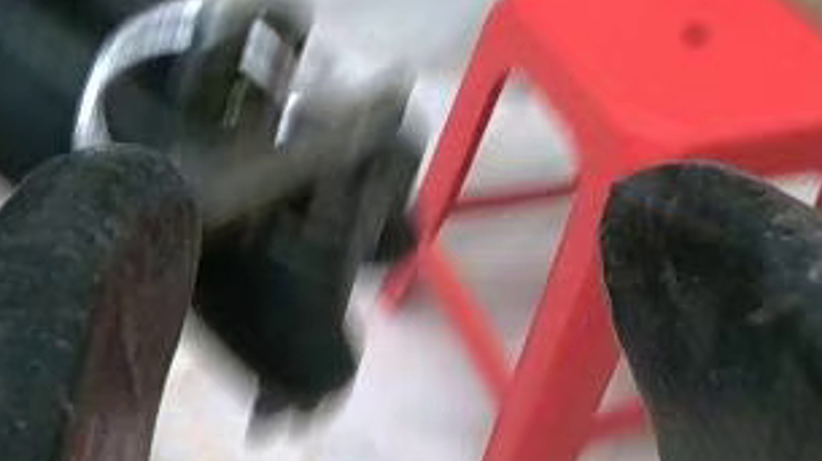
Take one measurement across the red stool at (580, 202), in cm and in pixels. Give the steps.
Physical span ≈ 42.1 cm
Edge pixels: (456, 322), (788, 2)
Span in pixels = sqrt((788 - 456)^2 + (322 - 2)^2) = 461 px
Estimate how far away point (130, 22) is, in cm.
13.3
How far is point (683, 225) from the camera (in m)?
0.088
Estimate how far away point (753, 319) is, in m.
0.073
